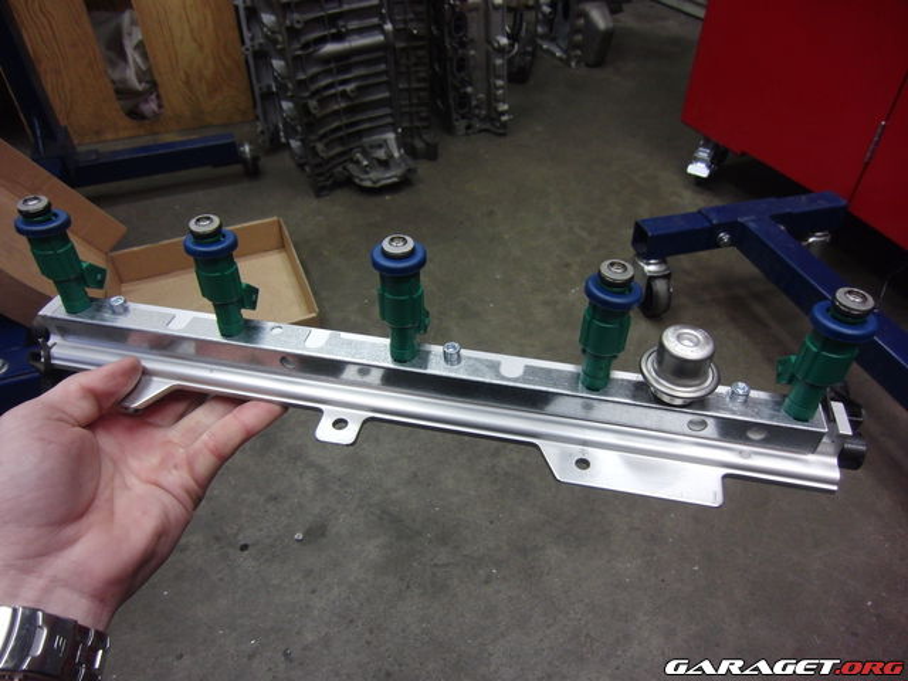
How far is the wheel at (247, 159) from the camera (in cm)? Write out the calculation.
Endpoints: (245, 141), (255, 177)
Physical span ~ 8.3 cm
Apparent span = sqrt((255 - 245)**2 + (177 - 141)**2) = 37 px
Focal length ~ 630 px
Depth = focal length * physical span / apparent span = 630 * 8.3 / 37 = 141.3 cm
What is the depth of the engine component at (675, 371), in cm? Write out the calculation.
Endpoints: (680, 324), (680, 406)
Physical span ~ 3.6 cm
Apparent span = 406 - 324 = 82 px
Depth = focal length * physical span / apparent span = 630 * 3.6 / 82 = 27.7 cm
